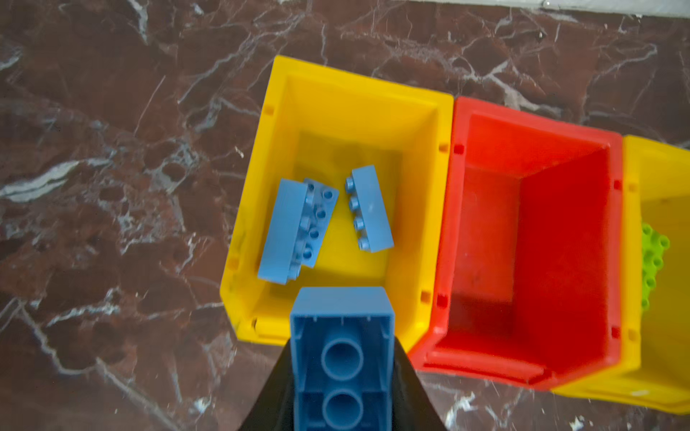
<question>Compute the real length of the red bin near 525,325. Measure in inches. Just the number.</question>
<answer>7.2</answer>
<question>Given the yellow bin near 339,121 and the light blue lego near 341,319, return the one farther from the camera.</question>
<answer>yellow bin</answer>
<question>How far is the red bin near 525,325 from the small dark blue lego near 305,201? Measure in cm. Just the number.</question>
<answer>20.9</answer>
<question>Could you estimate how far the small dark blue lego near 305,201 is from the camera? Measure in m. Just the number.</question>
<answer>0.166</answer>
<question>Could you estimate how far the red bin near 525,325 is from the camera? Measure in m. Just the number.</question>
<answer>0.206</answer>
